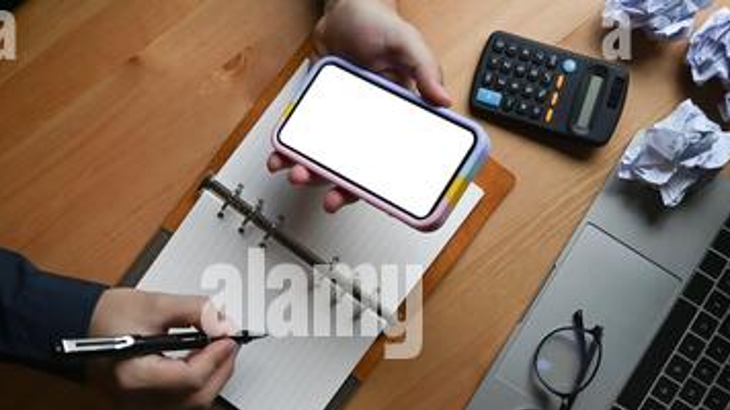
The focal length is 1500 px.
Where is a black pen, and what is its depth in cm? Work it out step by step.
Pixel: (146, 343)
Opposite edges: (56, 349), (265, 335)
Size in the image = √((265 − 56)² + (349 − 335)²) = 209 px
Real size ≈ 14.2 cm
Depth = focal length × real size / size in the image = 1500 × 14.2 / 209 = 101.9 cm
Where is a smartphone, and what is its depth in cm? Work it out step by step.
Pixel: (382, 142)
Opposite edges: (294, 101), (468, 183)
Size in the image = √((468 − 294)² + (183 − 101)²) = 192 px
Real size ≈ 13.3 cm
Depth = focal length × real size / size in the image = 1500 × 13.3 / 192 = 103.9 cm
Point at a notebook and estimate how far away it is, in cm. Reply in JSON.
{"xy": [298, 214], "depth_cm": 109.8}
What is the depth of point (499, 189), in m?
1.095
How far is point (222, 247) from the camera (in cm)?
109.7
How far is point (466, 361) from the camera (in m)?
1.093
